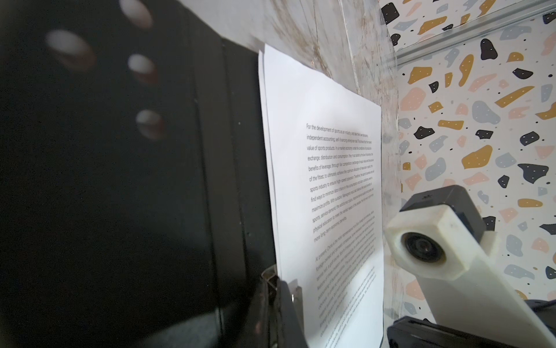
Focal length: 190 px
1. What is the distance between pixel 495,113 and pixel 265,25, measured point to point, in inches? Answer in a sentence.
Measured point to point, pixel 495,113 and pixel 265,25 are 24.6 inches apart.
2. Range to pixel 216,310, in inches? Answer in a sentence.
Pixel 216,310 sits 3.0 inches from the camera.
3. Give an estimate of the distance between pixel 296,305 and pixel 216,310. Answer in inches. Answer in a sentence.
From pixel 296,305 to pixel 216,310 it is 2.2 inches.
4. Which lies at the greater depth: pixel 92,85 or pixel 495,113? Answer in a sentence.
Between pixel 495,113 and pixel 92,85, the one that lies farther from the camera is pixel 495,113.
